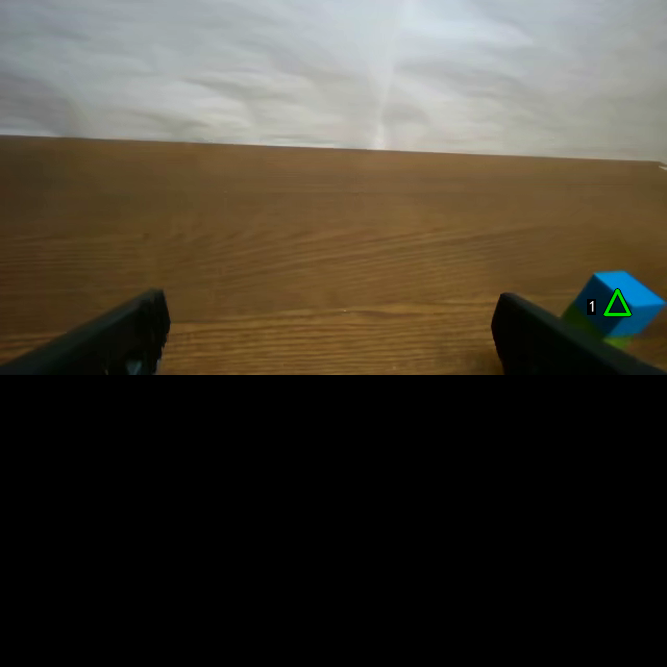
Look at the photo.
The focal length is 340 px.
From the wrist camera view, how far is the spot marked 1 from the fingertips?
204 millimeters

